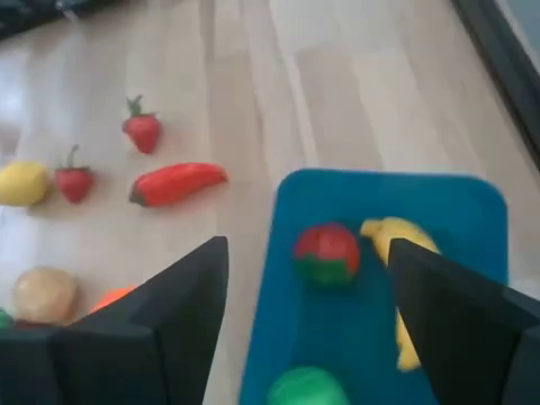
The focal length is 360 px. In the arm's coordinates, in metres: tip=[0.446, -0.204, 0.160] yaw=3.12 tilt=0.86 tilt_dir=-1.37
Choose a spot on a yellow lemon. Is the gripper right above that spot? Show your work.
Yellow lemon: at (20, 183)
Going straight down, the gripper lands at: (343, 332)
Error right in the picture ≈ -0.290 m
Error up in the picture ≈ 0.137 m
Picture right, in the arm's axes = (cos(yaw), sin(yaw)) = (cos(3.12), sin(3.12)) = (-1.000, 0.022)
Picture up, in the arm's axes = (-sin(yaw), cos(yaw)) = (-0.022, -1.000)
Move = error right × picture right + error up × picture up = -0.290 × (-1.000, 0.022) + 0.137 × (-0.022, -1.000) = (0.287, -0.143) m
Target = tip + move = (0.446, -0.204) + (0.287, -0.143) = (0.733, -0.347) m
Distance to move = √(0.287² + (-0.143)²) = 0.321 m
Lined up (within 0.02 m)? 0.321 ≥ 0.02, so no
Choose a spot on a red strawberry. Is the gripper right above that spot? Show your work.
Red strawberry: at (141, 125)
Going straight down, the gripper lands at: (343, 332)
Error right in the picture ≈ -0.168 m
Error up in the picture ≈ 0.183 m
Picture right, in the arm's axes = (cos(yaw), sin(yaw)) = (cos(3.12), sin(3.12)) = (-1.000, 0.022)
Picture up, in the arm's axes = (-sin(yaw), cos(yaw)) = (-0.022, -1.000)
Move = error right × picture right + error up × picture up = -0.168 × (-1.000, 0.022) + 0.183 × (-0.022, -1.000) = (0.164, -0.187) m
Target = tip + move = (0.446, -0.204) + (0.164, -0.187) = (0.610, -0.391) m
Distance to move = √(0.164² + (-0.187)²) = 0.249 m
Lined up (within 0.02 m)? 0.249 ≥ 0.02, so no
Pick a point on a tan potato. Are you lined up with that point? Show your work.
Tan potato: at (46, 287)
Going straight down, the gripper lands at: (343, 332)
Error right in the picture ≈ -0.232 m
Error up in the picture ≈ 0.036 m
Picture right, in the arm's axes = (cos(yaw), sin(yaw)) = (cos(3.12), sin(3.12)) = (-1.000, 0.022)
Picture up, in the arm's axes = (-sin(yaw), cos(yaw)) = (-0.022, -1.000)
Move = error right × picture right + error up × picture up = -0.232 × (-1.000, 0.022) + 0.036 × (-0.022, -1.000) = (0.231, -0.041) m
Target = tip + move = (0.446, -0.204) + (0.231, -0.041) = (0.677, -0.245) m
Distance to move = √(0.231² + (-0.041)²) = 0.235 m
Lined up (within 0.02 m)? 0.235 ≥ 0.02, so no
